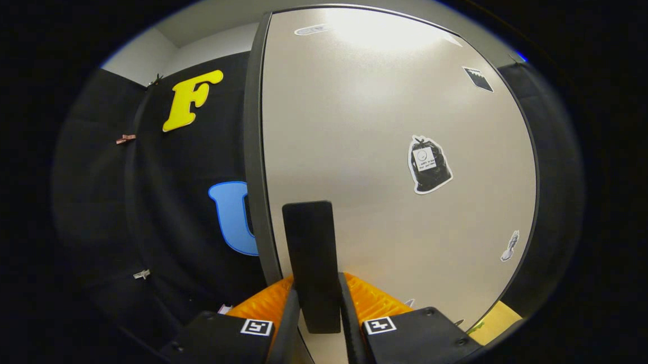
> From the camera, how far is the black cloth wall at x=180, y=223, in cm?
50.2 centimeters from the camera.
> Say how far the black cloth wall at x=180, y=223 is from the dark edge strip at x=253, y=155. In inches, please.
I'd say 24.3 inches.
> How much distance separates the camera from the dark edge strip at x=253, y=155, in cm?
About 14.2 centimeters from the camera.
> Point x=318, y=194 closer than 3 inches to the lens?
No
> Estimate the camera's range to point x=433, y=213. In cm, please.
Maybe 14.6 centimeters.
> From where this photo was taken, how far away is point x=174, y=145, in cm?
Approximately 53.2 centimeters.
